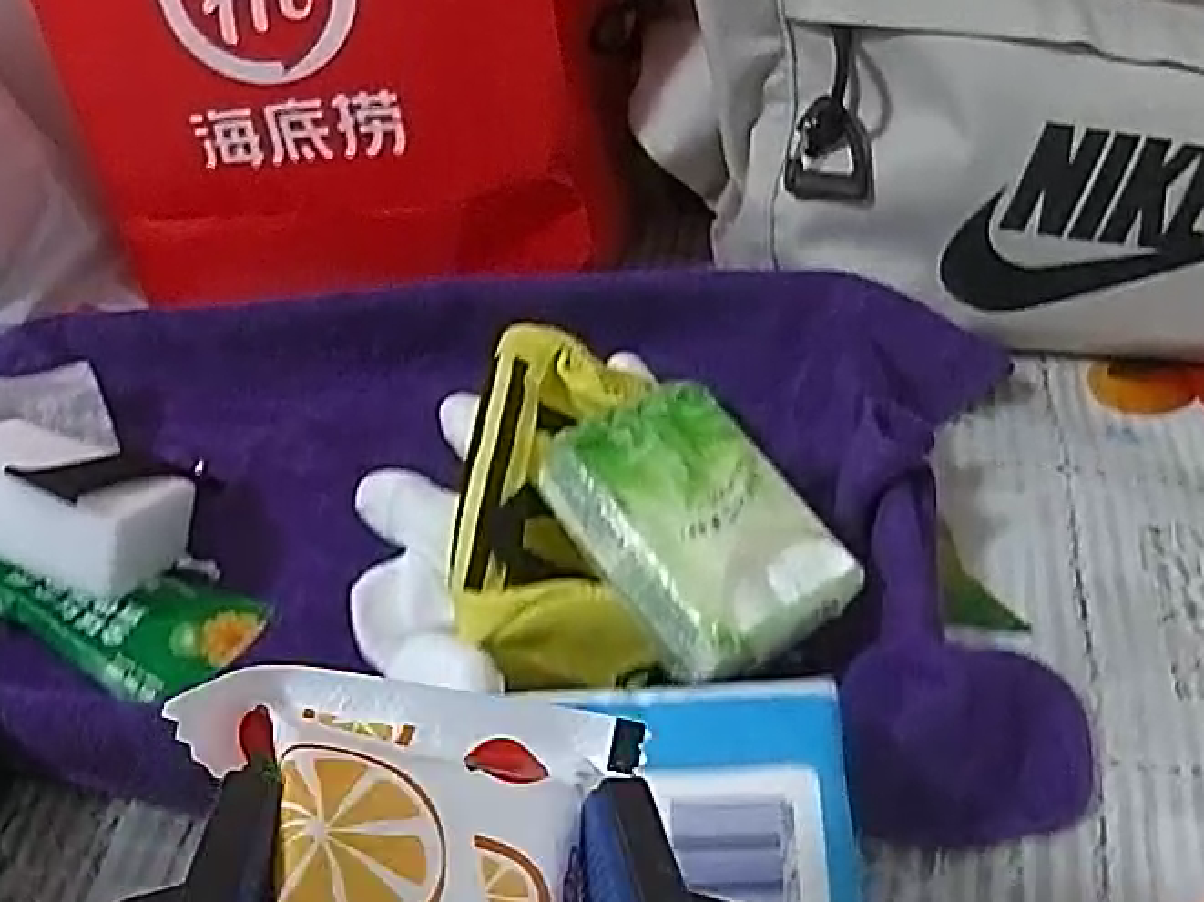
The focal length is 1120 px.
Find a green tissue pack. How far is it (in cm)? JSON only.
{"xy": [660, 487], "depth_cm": 28.1}
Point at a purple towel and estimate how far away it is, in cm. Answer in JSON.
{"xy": [285, 396], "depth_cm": 44.6}
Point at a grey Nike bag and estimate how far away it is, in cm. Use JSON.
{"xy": [1135, 117], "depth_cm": 31.8}
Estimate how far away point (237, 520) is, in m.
0.40
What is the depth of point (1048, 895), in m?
0.24
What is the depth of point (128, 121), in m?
0.46
